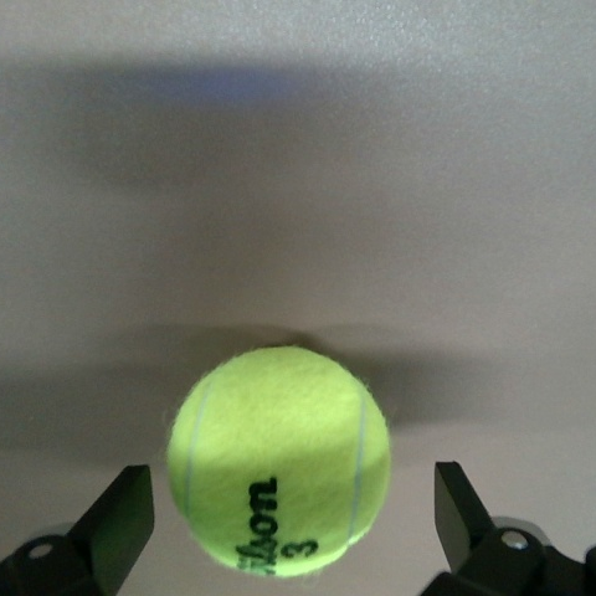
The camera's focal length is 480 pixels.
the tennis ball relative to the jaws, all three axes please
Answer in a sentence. The move is 2 mm to the left, 27 mm up and 34 mm back.
